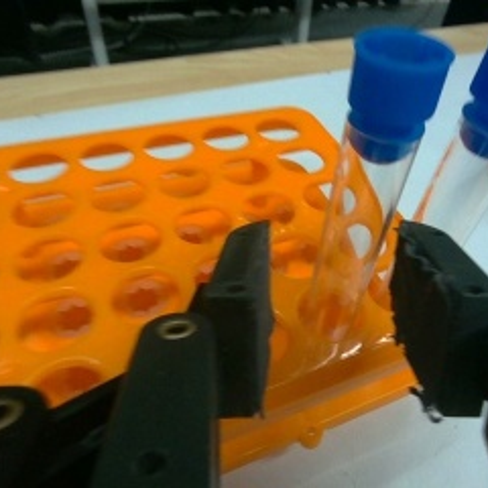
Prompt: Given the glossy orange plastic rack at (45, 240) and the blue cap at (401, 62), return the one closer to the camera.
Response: The blue cap

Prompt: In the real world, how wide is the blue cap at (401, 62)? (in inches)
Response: 0.6 in

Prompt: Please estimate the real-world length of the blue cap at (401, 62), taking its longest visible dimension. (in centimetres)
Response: 2.3 cm

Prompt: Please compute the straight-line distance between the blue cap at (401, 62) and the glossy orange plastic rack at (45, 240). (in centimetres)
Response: 11.3 cm

